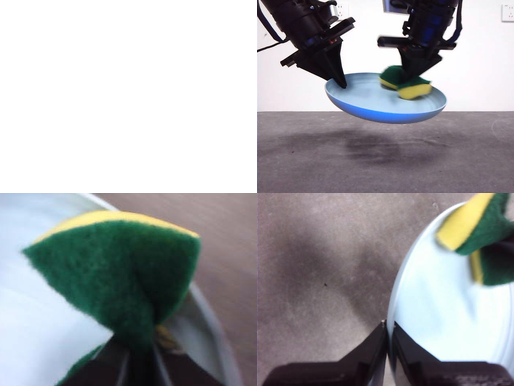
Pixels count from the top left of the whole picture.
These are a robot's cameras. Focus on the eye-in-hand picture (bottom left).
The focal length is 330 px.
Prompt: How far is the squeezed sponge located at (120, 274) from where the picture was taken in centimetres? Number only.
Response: 10.9

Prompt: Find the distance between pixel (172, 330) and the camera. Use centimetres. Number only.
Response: 25.1

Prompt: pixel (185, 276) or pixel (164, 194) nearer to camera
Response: pixel (185, 276)

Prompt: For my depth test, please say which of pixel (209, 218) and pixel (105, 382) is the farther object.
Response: pixel (209, 218)

